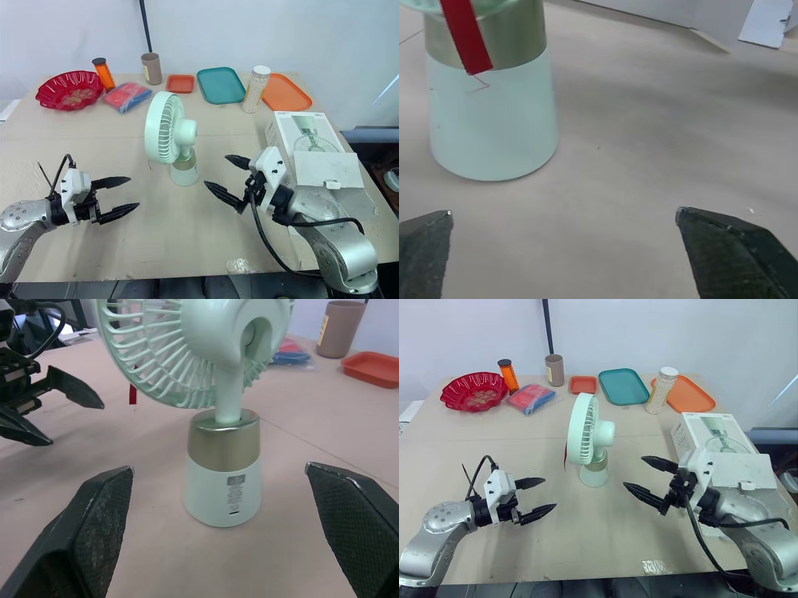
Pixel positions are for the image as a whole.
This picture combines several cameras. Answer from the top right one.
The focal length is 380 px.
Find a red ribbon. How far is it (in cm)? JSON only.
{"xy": [458, 21], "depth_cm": 13.2}
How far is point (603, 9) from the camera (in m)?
0.398
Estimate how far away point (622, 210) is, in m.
0.202
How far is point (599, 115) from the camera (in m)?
0.266
